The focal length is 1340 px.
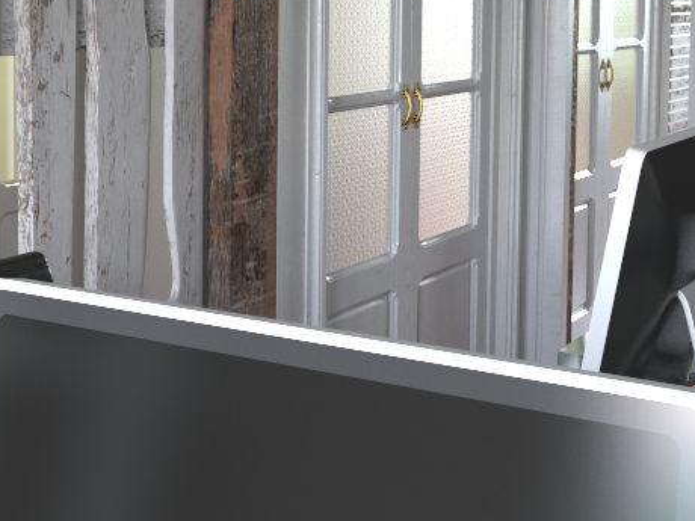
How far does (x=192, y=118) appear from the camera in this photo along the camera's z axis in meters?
2.71

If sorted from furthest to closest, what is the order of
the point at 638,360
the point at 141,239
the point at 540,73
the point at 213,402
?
the point at 540,73 → the point at 141,239 → the point at 638,360 → the point at 213,402

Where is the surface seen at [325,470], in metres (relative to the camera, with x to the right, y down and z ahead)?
(-0.01, 0.11, 0.75)

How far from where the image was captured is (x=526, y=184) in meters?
4.18

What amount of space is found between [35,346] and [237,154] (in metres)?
1.96

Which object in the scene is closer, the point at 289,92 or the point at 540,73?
the point at 289,92

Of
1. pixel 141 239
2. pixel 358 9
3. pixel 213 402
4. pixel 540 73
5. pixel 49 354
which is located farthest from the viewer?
pixel 540 73

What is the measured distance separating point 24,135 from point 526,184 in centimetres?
218

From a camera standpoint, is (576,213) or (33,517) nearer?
(33,517)

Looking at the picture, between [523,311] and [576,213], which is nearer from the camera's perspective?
[523,311]

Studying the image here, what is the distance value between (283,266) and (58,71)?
82 centimetres

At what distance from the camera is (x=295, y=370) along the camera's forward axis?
0.76 metres

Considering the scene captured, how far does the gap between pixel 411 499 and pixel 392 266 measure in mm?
2829

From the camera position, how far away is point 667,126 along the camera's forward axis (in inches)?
214

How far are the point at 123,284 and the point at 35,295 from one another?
1.75 meters

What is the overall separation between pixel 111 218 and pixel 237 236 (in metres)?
0.37

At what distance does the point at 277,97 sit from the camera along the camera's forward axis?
9.49 feet

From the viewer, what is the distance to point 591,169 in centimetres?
485

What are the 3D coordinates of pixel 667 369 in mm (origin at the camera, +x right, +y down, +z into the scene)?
(435, 146, 1860)

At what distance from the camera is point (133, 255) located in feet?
8.55

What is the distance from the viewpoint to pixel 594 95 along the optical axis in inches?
189

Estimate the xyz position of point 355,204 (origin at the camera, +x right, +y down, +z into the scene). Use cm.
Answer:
(2, -14, 337)

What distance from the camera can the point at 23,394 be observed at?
0.86 m
